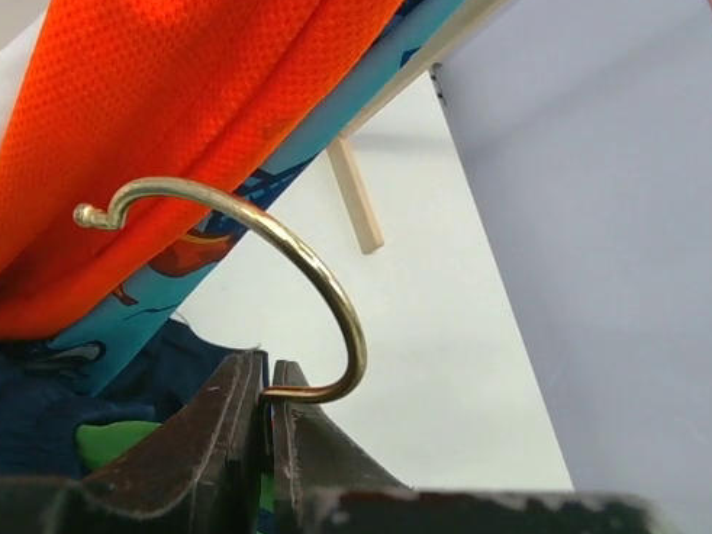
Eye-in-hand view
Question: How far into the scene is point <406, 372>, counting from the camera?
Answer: Around 63.4 cm.

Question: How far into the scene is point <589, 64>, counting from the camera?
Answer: Around 78.7 cm.

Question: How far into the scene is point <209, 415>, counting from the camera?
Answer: Around 9.9 cm.

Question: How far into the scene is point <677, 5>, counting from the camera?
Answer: Around 71.5 cm.

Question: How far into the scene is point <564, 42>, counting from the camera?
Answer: Around 80.9 cm.

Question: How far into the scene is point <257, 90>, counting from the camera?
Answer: Around 12.5 cm.

